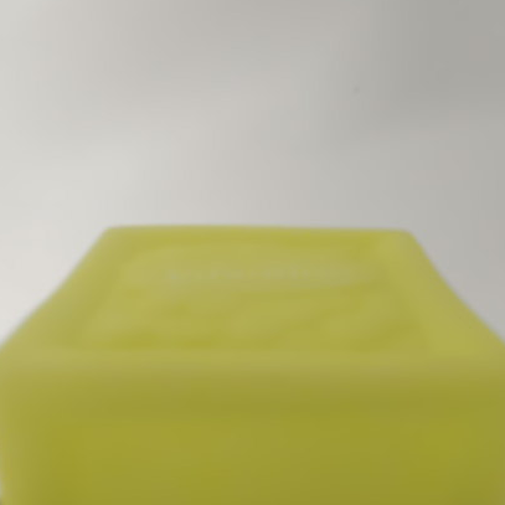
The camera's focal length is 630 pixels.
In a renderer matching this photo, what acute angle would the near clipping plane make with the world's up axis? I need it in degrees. 74 degrees
